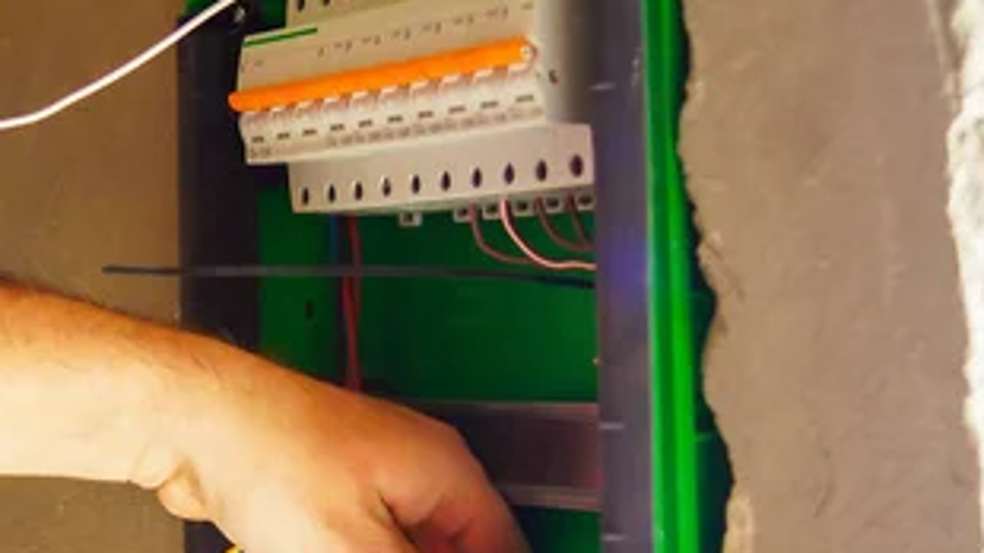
dist the spot at (709, 363) to the black wire at (369, 271) (mm) = 142
lens-to-red wire at (353, 306) distance (mm) = 983
sensor-to-green electrical panel at (468, 316) distance (mm) = 951
the black wire at (369, 271) distance from viewpoint (mm) = 878
closer one (the spot at (23, 541), the spot at (709, 363)) = spot at (709, 363)
viewer distance to the spot at (328, 328) (mm) = 991
